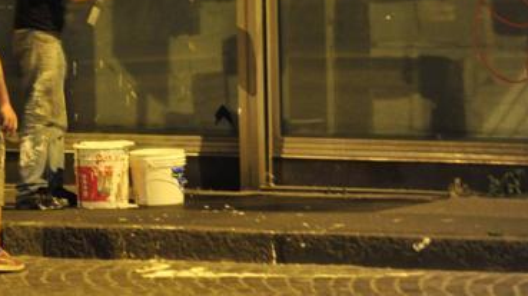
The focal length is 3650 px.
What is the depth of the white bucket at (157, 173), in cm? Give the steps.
Opposite edges: (157, 147), (157, 206)
Real span ≈ 32.2 cm
Span in pixels = 206 − 147 = 59 px
Distance = focal length × real span / span in pixels = 3650 × 32.2 / 59 = 1992.0 cm
